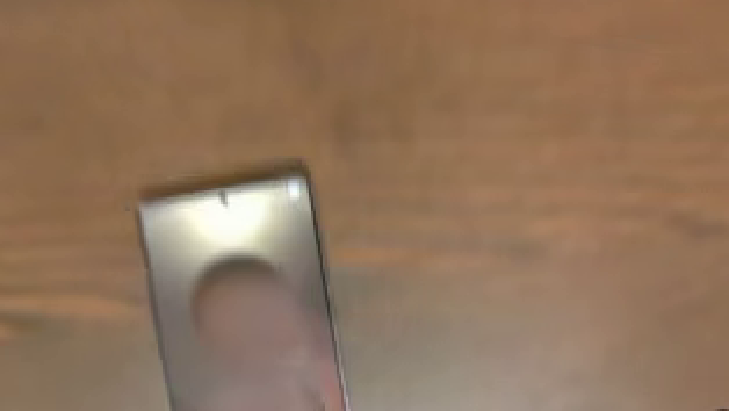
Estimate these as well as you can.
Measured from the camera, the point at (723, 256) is 0.354 m away.
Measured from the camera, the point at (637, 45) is 0.349 m away.
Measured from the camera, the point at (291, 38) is 0.337 m away.
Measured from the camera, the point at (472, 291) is 0.346 m away.
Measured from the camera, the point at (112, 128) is 0.333 m away.
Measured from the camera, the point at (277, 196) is 0.334 m away.
